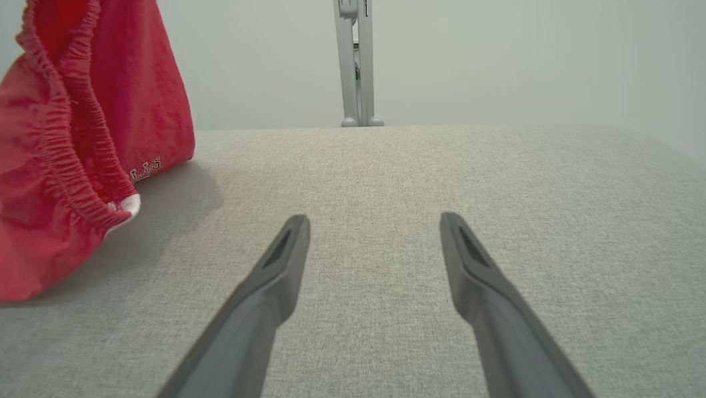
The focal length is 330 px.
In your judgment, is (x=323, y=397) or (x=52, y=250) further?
(x=52, y=250)

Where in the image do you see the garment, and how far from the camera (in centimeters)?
(23,225), 20.8 centimeters

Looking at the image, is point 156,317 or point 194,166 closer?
point 156,317

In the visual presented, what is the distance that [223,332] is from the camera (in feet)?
0.218

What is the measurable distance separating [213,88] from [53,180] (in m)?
0.695

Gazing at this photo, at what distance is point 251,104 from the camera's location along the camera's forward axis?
0.837 meters

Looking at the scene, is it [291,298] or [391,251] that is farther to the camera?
[391,251]

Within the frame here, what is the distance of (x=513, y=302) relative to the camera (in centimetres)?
7.1

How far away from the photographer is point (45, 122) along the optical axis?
0.194m

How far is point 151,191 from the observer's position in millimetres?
336

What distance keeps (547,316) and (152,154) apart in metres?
0.352

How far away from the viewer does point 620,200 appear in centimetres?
28.2

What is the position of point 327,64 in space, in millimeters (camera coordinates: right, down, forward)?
(-58, -311, 764)

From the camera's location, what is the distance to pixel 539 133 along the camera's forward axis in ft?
1.365

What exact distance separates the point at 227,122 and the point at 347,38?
0.380 m

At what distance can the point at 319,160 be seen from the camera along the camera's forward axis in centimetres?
37.0

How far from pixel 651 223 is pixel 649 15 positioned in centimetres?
66.3

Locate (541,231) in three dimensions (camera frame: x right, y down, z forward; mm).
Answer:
(149, 26, 254)
